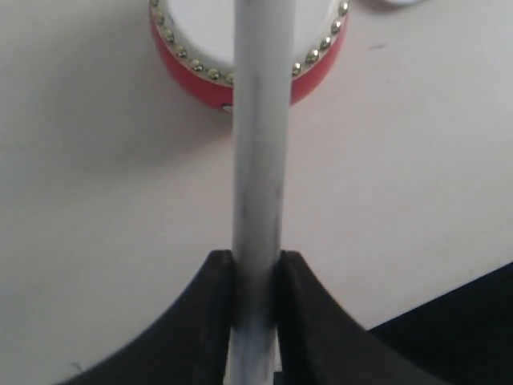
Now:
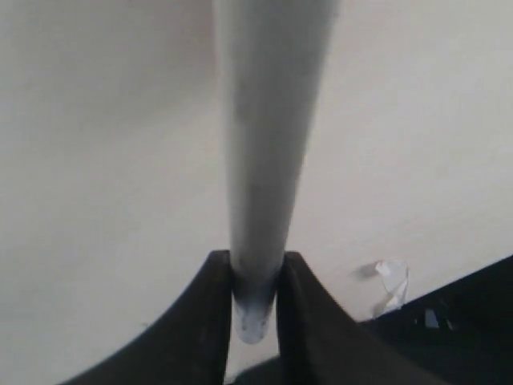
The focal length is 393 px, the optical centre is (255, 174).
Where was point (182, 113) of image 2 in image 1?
[148, 177]
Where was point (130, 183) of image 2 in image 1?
[94, 229]
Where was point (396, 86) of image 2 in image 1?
[305, 175]
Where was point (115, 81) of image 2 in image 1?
[101, 148]
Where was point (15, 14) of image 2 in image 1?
[38, 92]
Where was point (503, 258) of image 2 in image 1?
[386, 321]
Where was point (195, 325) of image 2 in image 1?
on the gripper
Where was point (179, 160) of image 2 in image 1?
[138, 214]
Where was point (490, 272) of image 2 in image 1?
[377, 333]
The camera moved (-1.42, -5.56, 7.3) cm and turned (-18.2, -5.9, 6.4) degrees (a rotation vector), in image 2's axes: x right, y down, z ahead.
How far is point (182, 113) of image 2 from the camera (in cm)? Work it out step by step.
In image 1: (148, 177)
Lens distortion: small
Corrected for the turn = (148, 177) rotated by (18.2, 5.9, -6.4) degrees = (181, 60)
Disparity in y = 60 - 113 = -53 px
Pixels from centre = 60 - 174 = -114 px
Depth = (focal length · move down - pixels from centre · move ahead) / disparity = (393 · (-5.56) - (-114) · 7.3) / (-53) = (-2185.08 - (-832.2)) / (-53) = -1352.88 / (-53) = 25.5 cm
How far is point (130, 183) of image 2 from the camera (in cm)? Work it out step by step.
In image 1: (94, 229)
Lens distortion: small
Corrected for the turn = (94, 229) rotated by (18.2, 5.9, -6.4) degrees = (140, 118)
Disparity in y = 118 - 183 = -65 px
Pixels from centre = 118 - 174 = -56 px
Depth = (focal length · move down - pixels from centre · move ahead) / disparity = (393 · (-5.56) - (-56) · 7.3) / (-65) = (-2185.08 - (-408.8)) / (-65) = -1776.28 / (-65) = 27.3 cm
